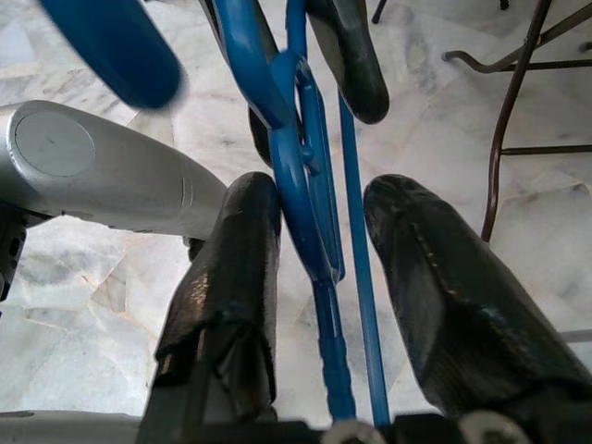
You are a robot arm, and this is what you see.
1. Would you say point <228, 400> is behind point <449, 182>, depth-wise, from the camera's view? True or false?
false
2. Say the depth of point <260, 88>. I need it in cm. Tell me briefly.
Its depth is about 8.0 centimeters.
3. Is point <345, 79> nearer the camera than point <163, 57>, or is it the reverse? Tell me briefly.
Closer: point <163, 57>
4. Compute the depth of point <67, 260> in camera coordinates. I need it in cm. Tell me briefly.
Estimated at 89.1 centimeters.
5. In the actual world, point <228, 400> is how far from point <9, 340>? I need it in cm. Tell me briefly.
It comes to 101.2 centimeters.
6. How far from the camera would you say point <9, 340> is? I need it in cm. Tell me briefly.
81.9 centimeters, roughly.
7. Distance between point <345, 79> and point <67, 260> please
I need it in cm. Tell me briefly.
About 96.7 centimeters apart.
